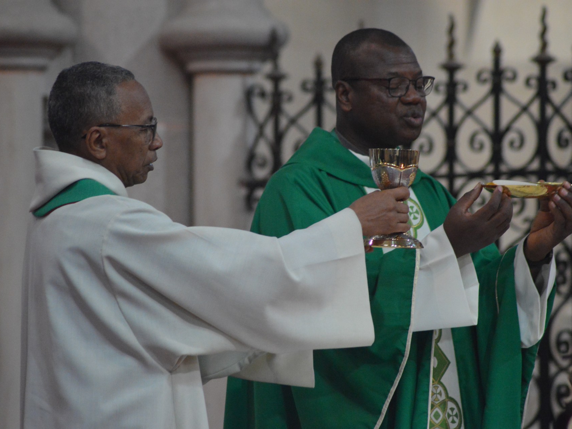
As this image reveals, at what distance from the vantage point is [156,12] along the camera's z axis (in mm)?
9233

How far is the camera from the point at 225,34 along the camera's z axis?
8867 millimetres

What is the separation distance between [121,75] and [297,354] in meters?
0.97

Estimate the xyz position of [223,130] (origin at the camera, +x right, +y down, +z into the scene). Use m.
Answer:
(-0.36, -0.49, 9.23)

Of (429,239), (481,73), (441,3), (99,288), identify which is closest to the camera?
(99,288)

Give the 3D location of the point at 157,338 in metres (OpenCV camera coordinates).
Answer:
(-0.33, 0.32, 4.10)

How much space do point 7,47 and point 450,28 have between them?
2474mm

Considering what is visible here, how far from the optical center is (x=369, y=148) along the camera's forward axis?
573 cm

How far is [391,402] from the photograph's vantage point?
17.3 ft

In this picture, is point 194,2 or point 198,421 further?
point 194,2

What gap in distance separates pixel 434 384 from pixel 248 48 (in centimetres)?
404

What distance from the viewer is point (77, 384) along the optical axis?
4112 mm

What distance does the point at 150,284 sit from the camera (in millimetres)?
4097

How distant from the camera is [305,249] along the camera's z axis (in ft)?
14.0

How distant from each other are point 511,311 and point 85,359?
6.00ft

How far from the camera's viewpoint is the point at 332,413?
16.9ft

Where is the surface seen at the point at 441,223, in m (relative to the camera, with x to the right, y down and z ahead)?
(0.58, 0.03, 5.92)

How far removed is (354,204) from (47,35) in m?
4.63

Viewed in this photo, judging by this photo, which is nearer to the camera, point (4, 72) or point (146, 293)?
point (146, 293)

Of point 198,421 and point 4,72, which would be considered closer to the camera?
point 198,421

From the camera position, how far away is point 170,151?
940 cm

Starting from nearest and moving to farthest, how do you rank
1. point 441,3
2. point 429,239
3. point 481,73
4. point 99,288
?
point 99,288, point 429,239, point 481,73, point 441,3

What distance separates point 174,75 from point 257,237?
205 inches
